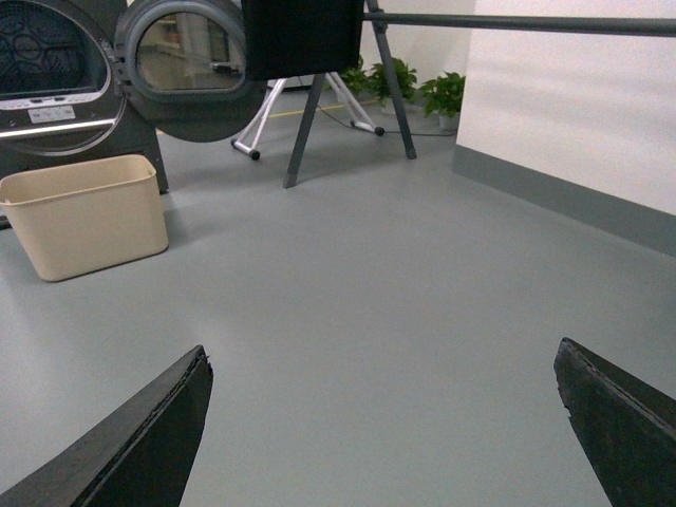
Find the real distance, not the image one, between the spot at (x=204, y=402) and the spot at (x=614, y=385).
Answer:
8.6 cm
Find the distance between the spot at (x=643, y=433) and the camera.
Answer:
7.4 cm
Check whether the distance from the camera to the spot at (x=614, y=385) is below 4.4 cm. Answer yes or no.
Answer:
No
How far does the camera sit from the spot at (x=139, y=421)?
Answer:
7.3 cm
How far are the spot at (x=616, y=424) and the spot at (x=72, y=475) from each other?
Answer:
9.5 cm
